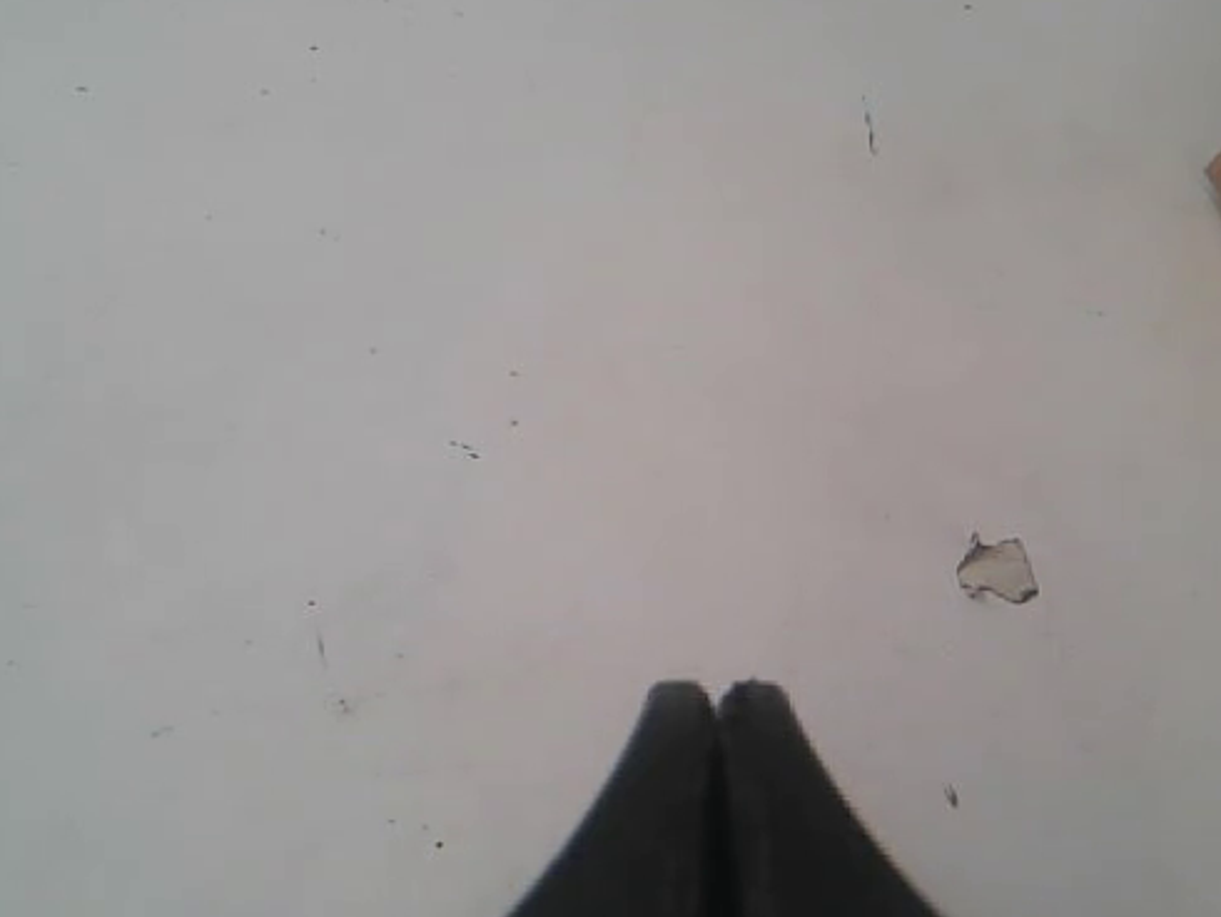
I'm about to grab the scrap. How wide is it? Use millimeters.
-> 19 millimeters.
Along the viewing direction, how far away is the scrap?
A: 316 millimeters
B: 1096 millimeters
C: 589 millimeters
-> A
